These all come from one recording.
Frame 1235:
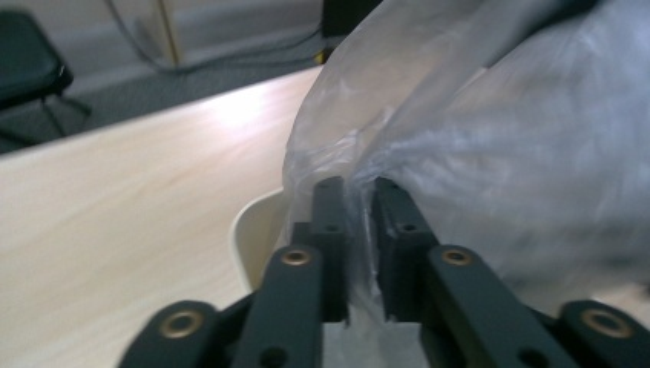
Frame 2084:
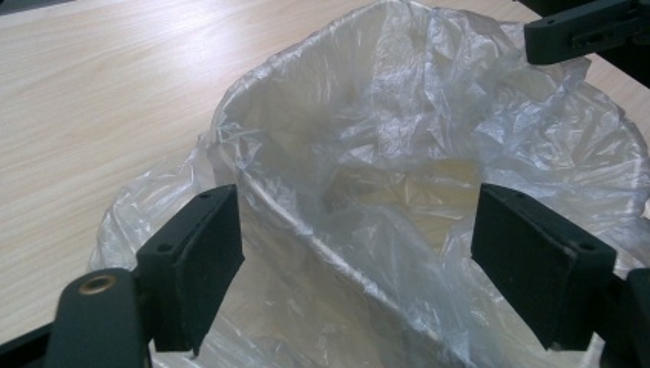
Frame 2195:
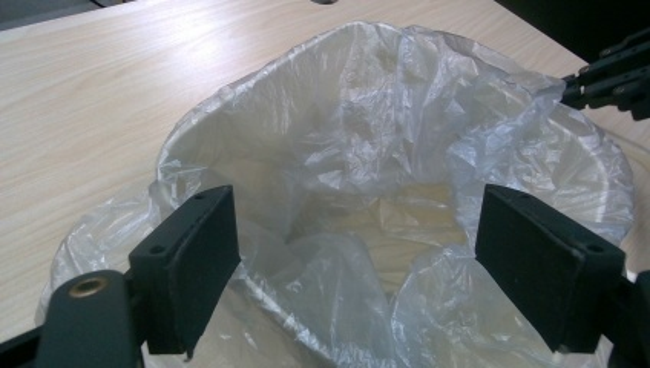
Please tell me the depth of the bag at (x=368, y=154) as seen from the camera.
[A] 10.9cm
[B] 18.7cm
B
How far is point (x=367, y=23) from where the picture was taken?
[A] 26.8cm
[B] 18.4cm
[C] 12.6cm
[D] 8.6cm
B
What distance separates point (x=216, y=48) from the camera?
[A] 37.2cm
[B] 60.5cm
A
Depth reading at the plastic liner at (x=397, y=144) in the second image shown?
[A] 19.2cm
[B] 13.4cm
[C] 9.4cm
A
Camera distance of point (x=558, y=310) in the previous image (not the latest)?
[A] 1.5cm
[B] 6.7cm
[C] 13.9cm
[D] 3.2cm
B
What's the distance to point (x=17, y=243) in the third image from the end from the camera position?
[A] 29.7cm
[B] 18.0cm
A
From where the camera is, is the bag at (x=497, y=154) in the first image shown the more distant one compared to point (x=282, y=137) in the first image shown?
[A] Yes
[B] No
B
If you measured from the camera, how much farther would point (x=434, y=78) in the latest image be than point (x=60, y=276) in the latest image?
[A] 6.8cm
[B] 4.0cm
B
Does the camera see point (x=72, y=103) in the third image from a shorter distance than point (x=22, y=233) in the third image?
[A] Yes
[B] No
B
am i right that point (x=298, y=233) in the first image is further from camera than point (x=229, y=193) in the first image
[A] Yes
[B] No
B
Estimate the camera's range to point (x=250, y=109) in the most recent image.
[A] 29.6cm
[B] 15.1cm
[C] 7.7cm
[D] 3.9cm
B
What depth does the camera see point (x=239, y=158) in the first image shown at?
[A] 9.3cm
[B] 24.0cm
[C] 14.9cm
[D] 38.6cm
D
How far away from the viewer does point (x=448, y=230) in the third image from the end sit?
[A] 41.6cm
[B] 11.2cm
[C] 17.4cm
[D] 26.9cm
B
